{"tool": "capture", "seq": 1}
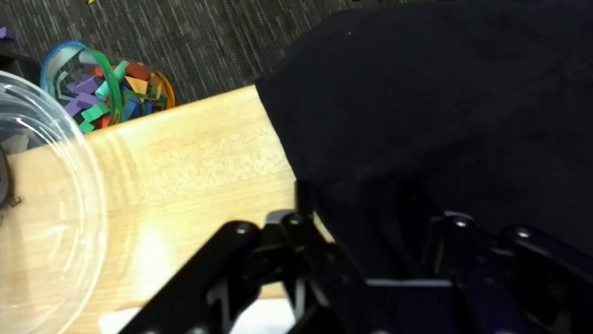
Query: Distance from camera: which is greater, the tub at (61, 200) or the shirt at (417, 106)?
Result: the tub
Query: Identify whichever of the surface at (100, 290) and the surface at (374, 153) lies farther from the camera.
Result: the surface at (100, 290)
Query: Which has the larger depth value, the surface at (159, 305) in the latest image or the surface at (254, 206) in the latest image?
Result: the surface at (254, 206) in the latest image
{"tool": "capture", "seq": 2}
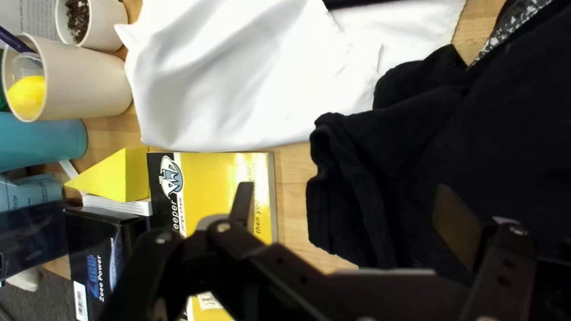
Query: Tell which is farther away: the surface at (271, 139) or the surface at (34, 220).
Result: the surface at (34, 220)
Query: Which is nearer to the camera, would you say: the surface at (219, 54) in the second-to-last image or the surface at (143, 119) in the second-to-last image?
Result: the surface at (143, 119) in the second-to-last image
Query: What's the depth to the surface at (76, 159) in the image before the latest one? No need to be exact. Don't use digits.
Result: twenty-two centimetres
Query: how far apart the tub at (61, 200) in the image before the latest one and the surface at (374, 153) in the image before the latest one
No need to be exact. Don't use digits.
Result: twenty-one centimetres
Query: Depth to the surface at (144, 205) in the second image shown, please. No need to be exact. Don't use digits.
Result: forty-four centimetres
